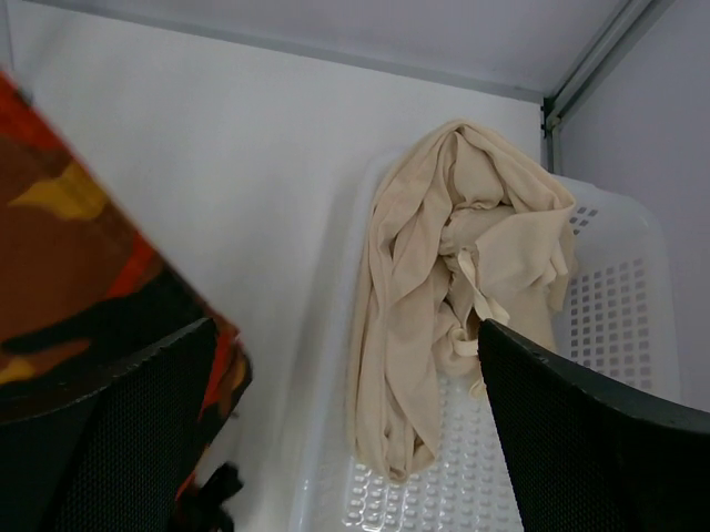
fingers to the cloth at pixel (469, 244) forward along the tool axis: 14.3 centimeters.
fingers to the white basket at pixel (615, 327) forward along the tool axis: 12.2 centimeters.
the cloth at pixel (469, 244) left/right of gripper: Right.
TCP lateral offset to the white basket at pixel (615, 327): Right 23.1 centimeters.
